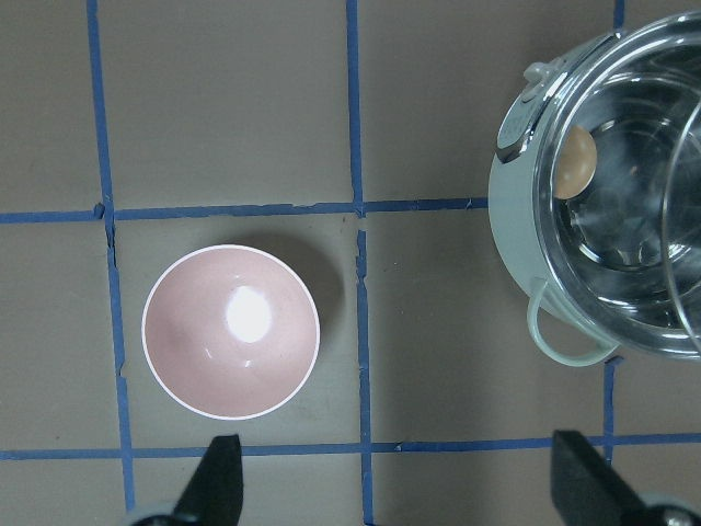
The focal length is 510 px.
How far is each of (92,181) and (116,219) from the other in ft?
0.137

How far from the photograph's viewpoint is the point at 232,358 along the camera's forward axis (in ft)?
1.589

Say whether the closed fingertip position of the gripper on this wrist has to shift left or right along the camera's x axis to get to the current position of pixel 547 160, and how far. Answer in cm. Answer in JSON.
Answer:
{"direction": "right", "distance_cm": 12.1}

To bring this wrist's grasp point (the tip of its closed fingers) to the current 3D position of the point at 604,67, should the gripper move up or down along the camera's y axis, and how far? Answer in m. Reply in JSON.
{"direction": "up", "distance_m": 0.192}

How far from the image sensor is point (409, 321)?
49.3 centimetres

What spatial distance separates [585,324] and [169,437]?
0.400 meters

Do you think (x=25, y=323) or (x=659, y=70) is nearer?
(x=659, y=70)

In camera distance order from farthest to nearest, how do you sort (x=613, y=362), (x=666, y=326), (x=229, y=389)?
(x=613, y=362)
(x=229, y=389)
(x=666, y=326)

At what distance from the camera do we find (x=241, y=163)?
0.479 metres

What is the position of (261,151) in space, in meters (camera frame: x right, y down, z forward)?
(-0.087, -0.107, 0.478)

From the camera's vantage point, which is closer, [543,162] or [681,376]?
[543,162]

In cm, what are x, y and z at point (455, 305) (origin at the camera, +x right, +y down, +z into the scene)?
(9.8, 3.9, 49.1)

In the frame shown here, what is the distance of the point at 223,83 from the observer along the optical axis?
0.471 metres

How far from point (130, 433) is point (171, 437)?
41 mm

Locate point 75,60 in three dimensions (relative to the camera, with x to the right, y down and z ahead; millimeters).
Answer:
(-259, -190, 470)

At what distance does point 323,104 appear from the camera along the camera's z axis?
1.551 feet

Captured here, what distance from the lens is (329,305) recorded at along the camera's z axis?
0.493 m

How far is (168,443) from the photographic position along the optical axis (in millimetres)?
508

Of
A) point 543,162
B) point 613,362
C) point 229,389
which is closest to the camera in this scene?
point 543,162

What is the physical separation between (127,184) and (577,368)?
468 millimetres

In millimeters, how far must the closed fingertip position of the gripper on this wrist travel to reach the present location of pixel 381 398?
349

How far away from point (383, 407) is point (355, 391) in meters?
0.032

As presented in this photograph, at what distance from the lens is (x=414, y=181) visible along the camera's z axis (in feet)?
1.572

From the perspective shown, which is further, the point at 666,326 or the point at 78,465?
the point at 78,465

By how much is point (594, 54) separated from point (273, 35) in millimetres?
275

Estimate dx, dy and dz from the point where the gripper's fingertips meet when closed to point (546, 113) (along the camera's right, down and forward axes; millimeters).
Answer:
(121, -163, 192)

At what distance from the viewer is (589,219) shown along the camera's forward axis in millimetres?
444
